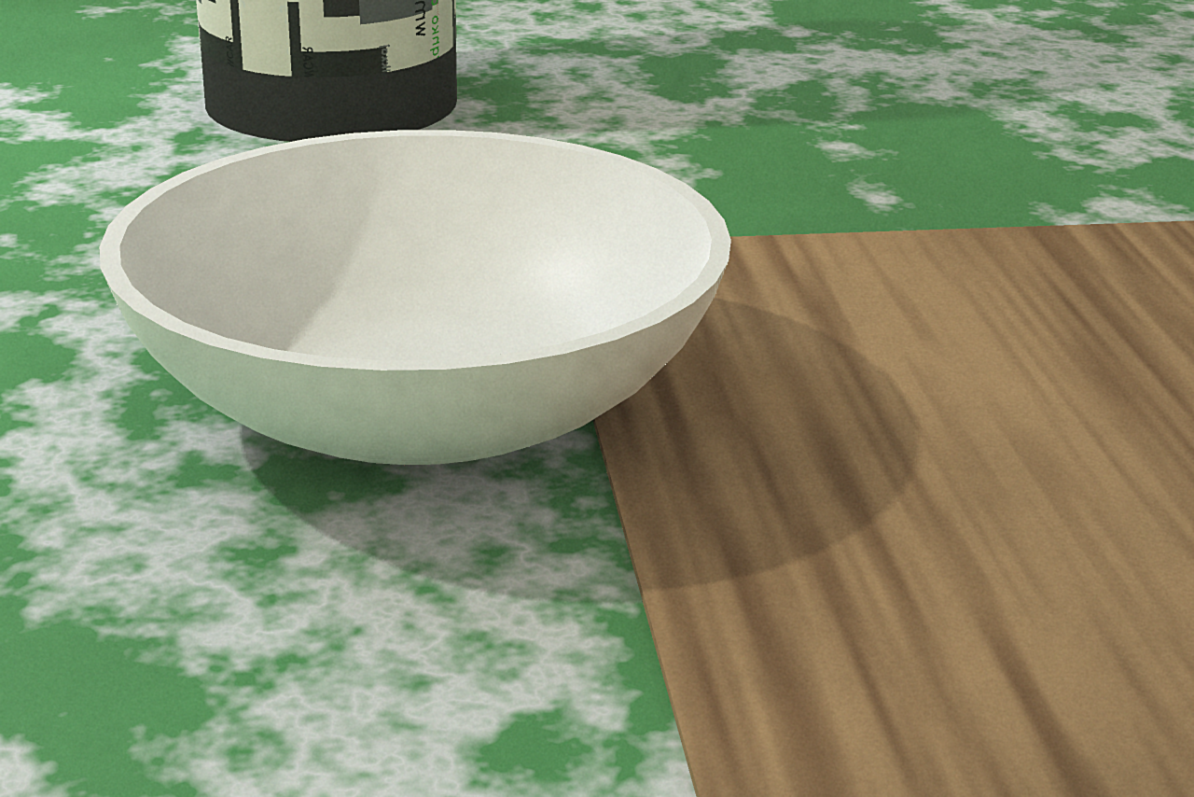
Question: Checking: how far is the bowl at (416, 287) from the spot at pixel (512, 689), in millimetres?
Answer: Approximately 109mm.

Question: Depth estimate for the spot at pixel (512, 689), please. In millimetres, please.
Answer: Approximately 244mm.

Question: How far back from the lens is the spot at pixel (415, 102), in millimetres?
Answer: Approximately 429mm.

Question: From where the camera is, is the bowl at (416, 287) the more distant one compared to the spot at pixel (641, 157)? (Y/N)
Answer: N.

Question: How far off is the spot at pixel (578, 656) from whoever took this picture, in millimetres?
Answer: Approximately 250mm.

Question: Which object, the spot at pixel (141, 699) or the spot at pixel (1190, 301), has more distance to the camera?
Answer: The spot at pixel (1190, 301).

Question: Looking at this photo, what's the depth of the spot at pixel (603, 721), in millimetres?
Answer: Approximately 238mm.

